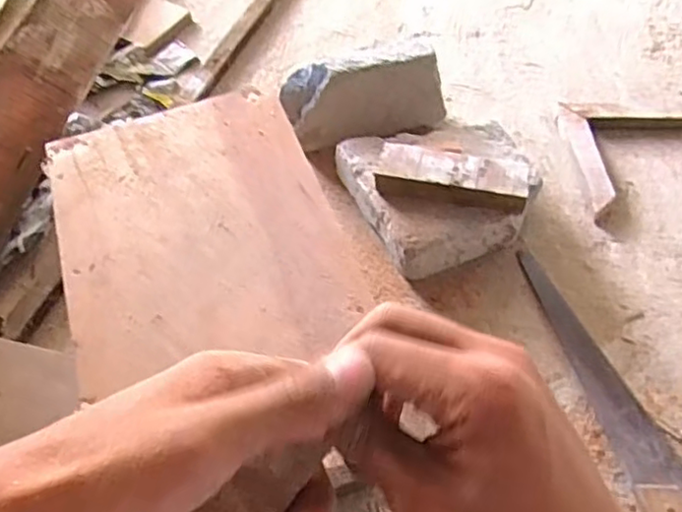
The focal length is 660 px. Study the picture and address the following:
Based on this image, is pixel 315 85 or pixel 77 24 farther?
pixel 77 24

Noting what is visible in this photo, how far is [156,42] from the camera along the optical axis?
106.7 cm

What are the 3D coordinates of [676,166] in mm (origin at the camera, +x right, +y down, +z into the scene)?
(433, -115, 851)

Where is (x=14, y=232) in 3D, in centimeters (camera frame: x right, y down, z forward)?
(-41.1, -2.9, 83.0)

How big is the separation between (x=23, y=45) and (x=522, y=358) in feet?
3.082

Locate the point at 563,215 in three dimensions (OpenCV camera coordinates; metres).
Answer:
(0.273, -0.050, 0.811)

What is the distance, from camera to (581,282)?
760 mm

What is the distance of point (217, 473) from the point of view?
0.673ft

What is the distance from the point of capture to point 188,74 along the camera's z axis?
1017 mm

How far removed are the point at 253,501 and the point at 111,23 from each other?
100.1 cm

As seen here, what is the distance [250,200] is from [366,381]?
1.216 feet

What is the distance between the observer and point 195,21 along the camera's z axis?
3.651 ft

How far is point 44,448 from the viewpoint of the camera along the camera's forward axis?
21.2 centimetres

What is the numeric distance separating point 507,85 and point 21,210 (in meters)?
0.696

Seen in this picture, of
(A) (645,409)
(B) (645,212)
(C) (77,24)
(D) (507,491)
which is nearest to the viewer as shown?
(D) (507,491)

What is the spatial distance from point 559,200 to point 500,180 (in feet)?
0.470

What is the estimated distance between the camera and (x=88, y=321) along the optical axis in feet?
1.655

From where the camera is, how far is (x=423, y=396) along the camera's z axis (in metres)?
0.221

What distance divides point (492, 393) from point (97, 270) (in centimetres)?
40.7

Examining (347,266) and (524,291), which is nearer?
(347,266)

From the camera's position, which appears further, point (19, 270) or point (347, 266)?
point (19, 270)

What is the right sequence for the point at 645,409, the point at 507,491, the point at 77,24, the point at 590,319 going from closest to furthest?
the point at 507,491
the point at 645,409
the point at 590,319
the point at 77,24

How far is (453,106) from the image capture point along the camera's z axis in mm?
957
